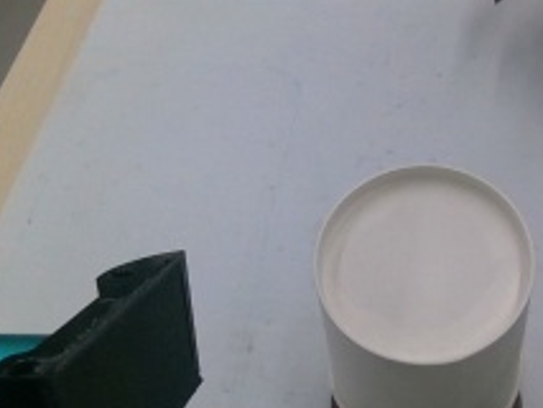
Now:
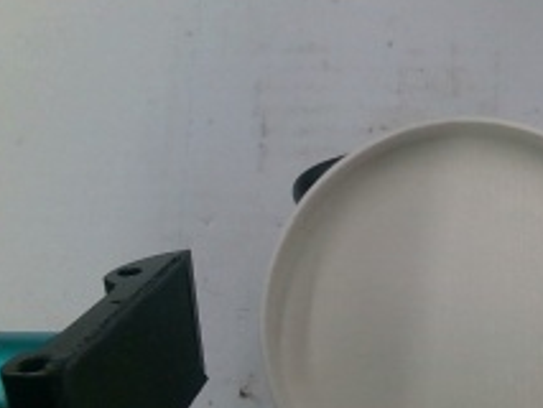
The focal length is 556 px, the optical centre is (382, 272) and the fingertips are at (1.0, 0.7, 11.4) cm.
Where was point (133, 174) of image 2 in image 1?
[216, 285]
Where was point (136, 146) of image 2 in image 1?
[221, 265]
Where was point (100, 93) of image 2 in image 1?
[201, 226]
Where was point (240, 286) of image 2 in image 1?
[289, 374]
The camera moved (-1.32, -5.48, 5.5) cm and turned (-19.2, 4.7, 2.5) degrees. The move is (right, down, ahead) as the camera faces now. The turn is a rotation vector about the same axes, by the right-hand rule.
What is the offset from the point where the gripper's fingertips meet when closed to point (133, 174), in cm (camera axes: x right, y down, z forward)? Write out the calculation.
In image 1: (216, 285)
Lens distortion: small
With the camera's turn undone = (216, 285) rotated by (19.2, -4.7, -2.5) degrees = (152, 99)
Disparity in y = 99 − 174 = -75 px
Pixels from centre = 99 − 272 = -173 px
Depth = (focal length × move down − pixels from centre × move ahead) / disparity = (556 × (-5.48) − (-173) × 5.5) / (-75) = (-3046.88 − (-951.5)) / (-75) = -2095.38 / (-75) = 27.9 cm
Right of the camera = (x − centre x) × depth / focal length = (133 − 382) × 27.9 / 556 = -12.5 cm
Down from the camera = (y − centre y) × depth / focal length = (174 − 272) × 27.9 / 556 = -4.9 cm
Offset = (right, down, depth) − fingertips = (-12.5, -4.9, 27.9) − (1.0, 0.7, 11.4) = (-13.5, -5.6, 16.5) cm
Between the fingers? no
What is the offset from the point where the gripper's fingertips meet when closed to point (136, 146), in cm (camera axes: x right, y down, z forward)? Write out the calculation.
In image 1: (221, 265)
Lens distortion: small
With the camera's turn undone = (221, 265) rotated by (19.2, -4.7, -2.5) degrees = (154, 76)
Disparity in y = 76 − 146 = -70 px
Pixels from centre = 76 − 272 = -196 px
Depth = (focal length × move down − pixels from centre × move ahead) / disparity = (556 × (-5.48) − (-196) × 5.5) / (-70) = (-3046.88 − (-1078)) / (-70) = -1968.88 / (-70) = 28.1 cm
Right of the camera ≈ -12.6 cm
Down from the camera ≈ -6.4 cm
Offset = (right, down, depth) − fingertips = (-12.6, -6.4, 28.1) − (1.0, 0.7, 11.4) = (-13.6, -7.1, 16.7) cm
Between the fingers? no
